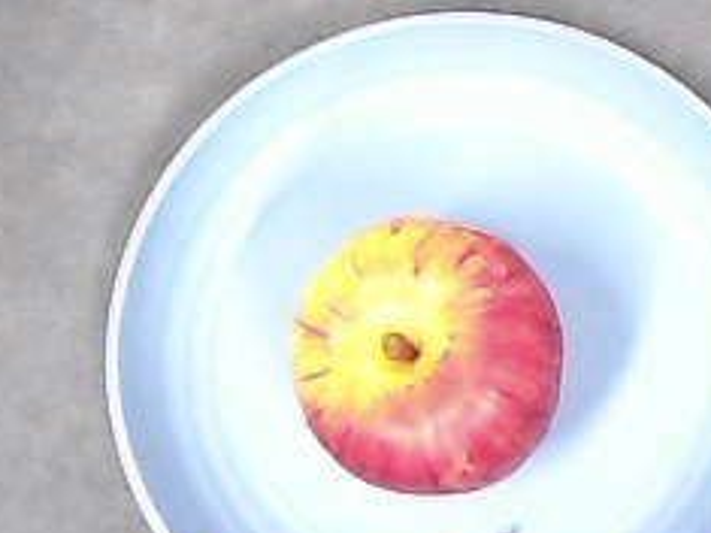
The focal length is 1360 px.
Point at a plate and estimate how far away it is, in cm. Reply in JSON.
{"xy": [534, 131], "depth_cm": 42.5}
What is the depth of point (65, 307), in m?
0.419
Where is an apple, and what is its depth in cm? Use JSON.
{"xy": [425, 322], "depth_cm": 34.4}
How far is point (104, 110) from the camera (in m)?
0.436
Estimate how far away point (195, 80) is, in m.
0.438
